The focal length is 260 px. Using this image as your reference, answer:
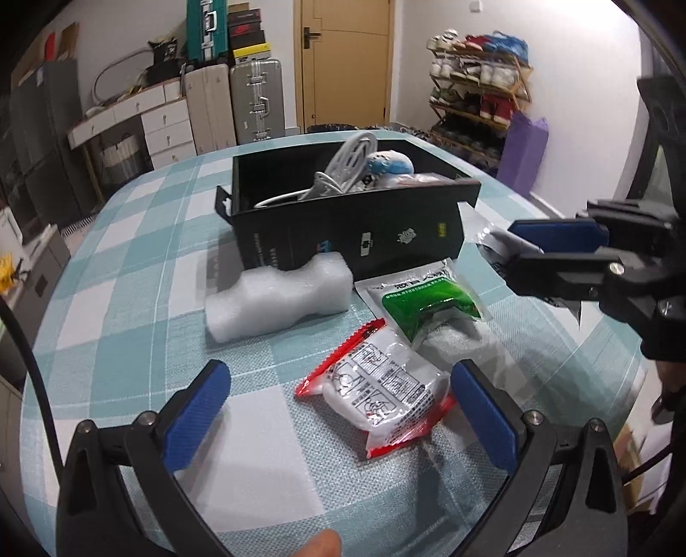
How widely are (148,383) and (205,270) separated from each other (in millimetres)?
107

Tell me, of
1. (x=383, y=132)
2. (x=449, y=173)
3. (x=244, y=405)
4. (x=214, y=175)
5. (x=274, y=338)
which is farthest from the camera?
(x=383, y=132)

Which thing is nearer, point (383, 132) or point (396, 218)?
point (396, 218)

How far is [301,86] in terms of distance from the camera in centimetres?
172.5

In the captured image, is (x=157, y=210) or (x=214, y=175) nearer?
(x=157, y=210)

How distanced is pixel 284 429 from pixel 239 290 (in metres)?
0.080

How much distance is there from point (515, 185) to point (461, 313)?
4.307ft

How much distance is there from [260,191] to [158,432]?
0.216 meters

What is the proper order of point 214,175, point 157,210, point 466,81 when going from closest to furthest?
point 157,210
point 214,175
point 466,81

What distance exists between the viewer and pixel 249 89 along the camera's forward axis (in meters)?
1.260

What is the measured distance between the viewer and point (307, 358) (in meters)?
0.152

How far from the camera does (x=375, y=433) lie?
0.106 metres

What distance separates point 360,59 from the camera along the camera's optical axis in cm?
168.7

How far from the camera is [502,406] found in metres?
0.070

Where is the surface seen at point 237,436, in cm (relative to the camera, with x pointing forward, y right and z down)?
(11.6, -5.5, 8.0)

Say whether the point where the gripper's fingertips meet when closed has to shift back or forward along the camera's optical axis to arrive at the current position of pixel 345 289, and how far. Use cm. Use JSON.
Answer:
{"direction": "forward", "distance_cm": 2.7}

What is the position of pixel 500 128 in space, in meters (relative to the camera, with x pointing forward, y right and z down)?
(1.012, 0.827, -0.822)

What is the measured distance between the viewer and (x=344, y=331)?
16.7 cm

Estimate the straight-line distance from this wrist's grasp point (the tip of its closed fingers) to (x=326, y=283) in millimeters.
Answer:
41

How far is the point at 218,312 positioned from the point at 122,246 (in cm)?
22.0

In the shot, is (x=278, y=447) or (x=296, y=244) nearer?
(x=278, y=447)

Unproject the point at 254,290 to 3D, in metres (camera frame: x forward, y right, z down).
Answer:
(0.139, -0.048, 0.003)

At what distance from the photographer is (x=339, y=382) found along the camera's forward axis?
121 mm

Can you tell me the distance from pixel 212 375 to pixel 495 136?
5.513 ft

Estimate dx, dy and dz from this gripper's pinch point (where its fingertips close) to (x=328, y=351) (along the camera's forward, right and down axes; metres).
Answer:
(0.026, -0.008, 0.005)

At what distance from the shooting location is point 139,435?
52 millimetres

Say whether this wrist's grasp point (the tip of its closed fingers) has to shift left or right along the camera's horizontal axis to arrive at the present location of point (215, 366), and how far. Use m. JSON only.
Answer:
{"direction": "left", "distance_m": 0.053}
